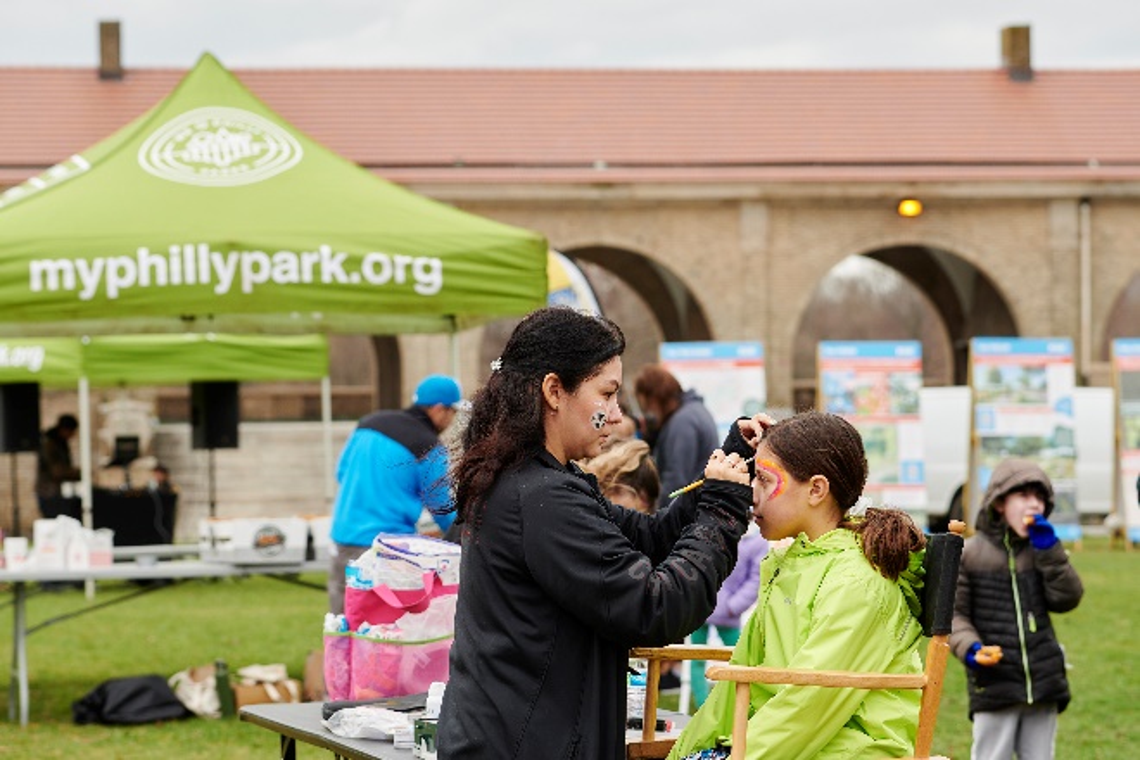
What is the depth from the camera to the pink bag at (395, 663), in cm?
520.7
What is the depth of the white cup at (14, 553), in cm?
1056.2
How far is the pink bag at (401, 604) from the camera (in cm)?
514.8
